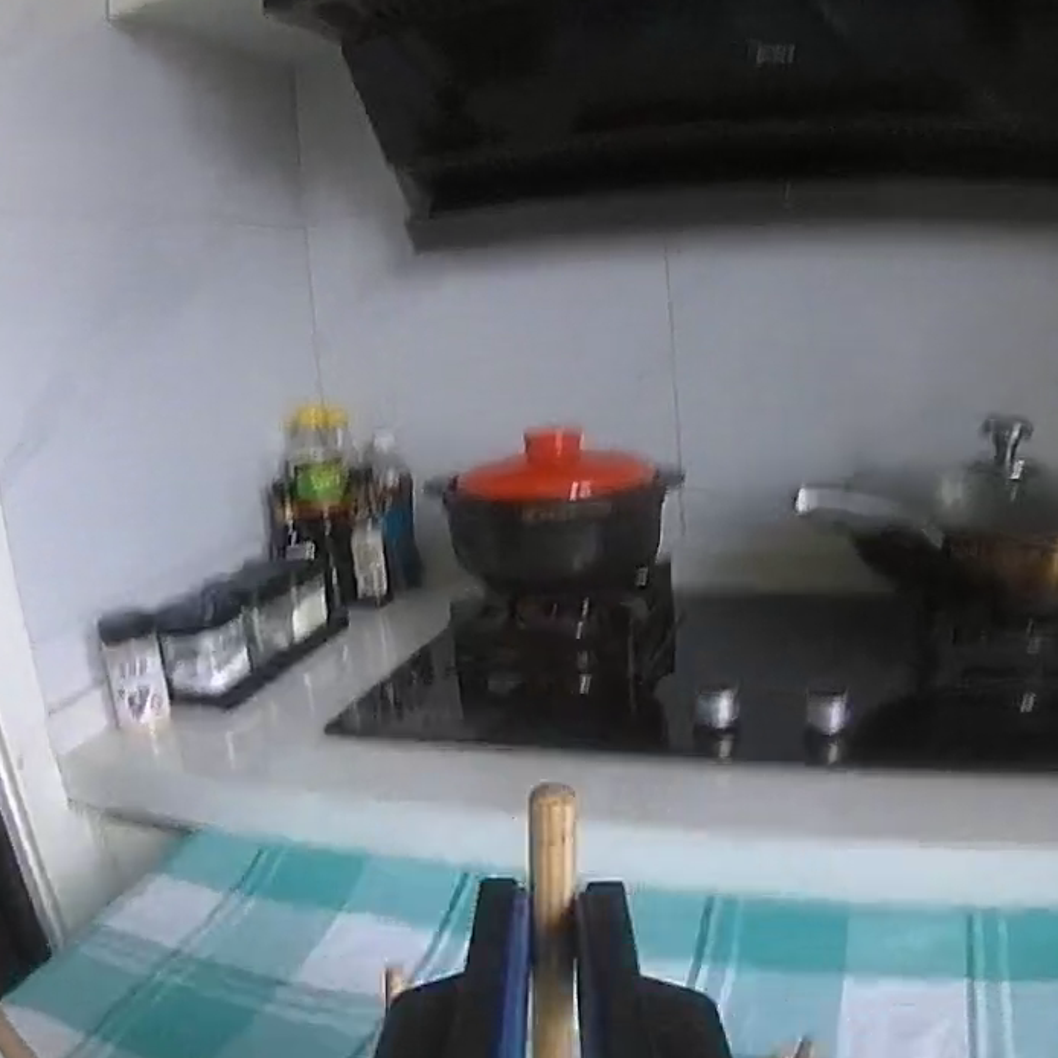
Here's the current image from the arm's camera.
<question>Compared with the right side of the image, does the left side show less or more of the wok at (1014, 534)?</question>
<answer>less</answer>
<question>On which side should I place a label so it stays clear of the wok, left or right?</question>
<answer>left</answer>
